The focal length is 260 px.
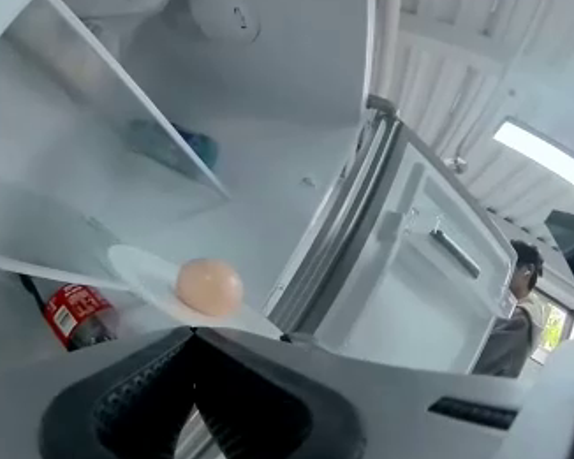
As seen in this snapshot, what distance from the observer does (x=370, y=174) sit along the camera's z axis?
0.440 metres

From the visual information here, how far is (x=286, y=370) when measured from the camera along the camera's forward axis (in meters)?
0.080

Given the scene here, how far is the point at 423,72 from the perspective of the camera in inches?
70.18

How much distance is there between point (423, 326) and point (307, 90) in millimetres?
447

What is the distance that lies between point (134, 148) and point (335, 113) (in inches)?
16.59

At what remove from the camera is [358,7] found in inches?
9.83

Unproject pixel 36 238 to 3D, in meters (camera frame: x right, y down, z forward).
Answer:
(-0.481, 0.032, 0.370)

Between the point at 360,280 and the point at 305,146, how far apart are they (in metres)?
0.234

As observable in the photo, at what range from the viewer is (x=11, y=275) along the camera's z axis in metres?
0.312

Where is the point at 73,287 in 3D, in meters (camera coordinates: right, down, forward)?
(-0.327, 0.104, 0.327)

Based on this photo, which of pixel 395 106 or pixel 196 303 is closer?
pixel 196 303

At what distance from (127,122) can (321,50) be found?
1.328 feet

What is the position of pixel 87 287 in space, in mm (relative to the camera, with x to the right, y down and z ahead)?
(-314, 106, 348)

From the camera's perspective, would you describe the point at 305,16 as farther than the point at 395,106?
No

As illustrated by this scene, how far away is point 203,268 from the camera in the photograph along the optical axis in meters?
0.190

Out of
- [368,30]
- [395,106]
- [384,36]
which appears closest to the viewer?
[368,30]

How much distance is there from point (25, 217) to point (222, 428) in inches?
20.71

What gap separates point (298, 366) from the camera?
0.271 feet

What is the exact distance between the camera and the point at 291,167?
1.490 ft

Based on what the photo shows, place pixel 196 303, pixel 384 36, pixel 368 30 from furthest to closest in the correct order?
1. pixel 384 36
2. pixel 368 30
3. pixel 196 303

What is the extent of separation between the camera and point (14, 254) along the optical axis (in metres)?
0.334

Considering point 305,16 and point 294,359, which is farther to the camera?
point 305,16

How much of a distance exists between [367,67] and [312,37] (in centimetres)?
8.5
